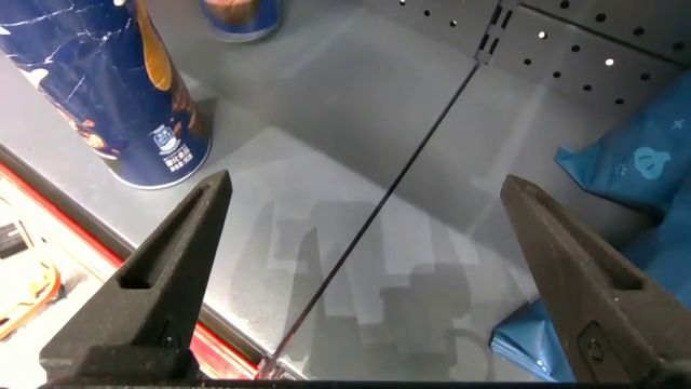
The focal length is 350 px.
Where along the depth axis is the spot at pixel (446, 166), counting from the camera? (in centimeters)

Maybe 27.2 cm.

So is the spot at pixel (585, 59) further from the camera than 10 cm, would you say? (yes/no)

Yes.

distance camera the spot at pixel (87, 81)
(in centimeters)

The camera is 15.9 cm from the spot at pixel (87, 81).

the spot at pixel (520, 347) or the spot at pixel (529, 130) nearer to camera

the spot at pixel (520, 347)

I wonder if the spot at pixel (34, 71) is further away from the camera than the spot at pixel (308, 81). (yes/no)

No.

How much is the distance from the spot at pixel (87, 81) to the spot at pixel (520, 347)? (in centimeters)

25.6 cm

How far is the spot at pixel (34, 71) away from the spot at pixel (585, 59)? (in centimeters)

It comes to 34.9 cm.

